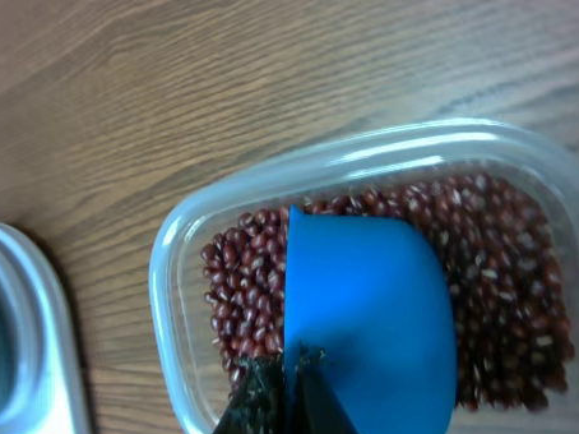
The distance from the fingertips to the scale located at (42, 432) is 11 inches.
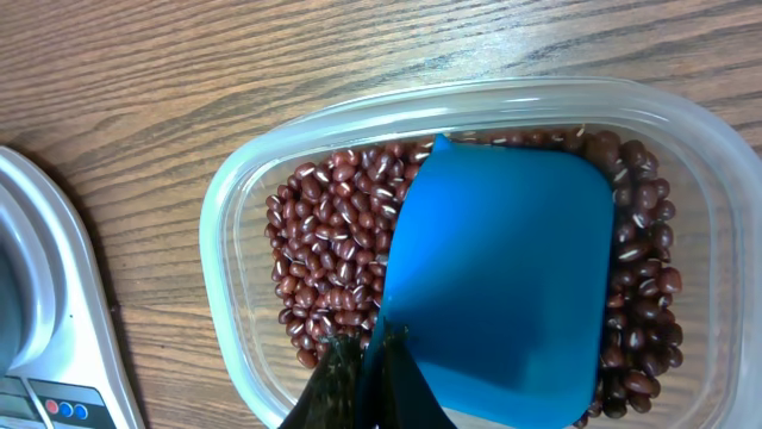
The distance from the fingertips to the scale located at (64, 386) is 11 inches.
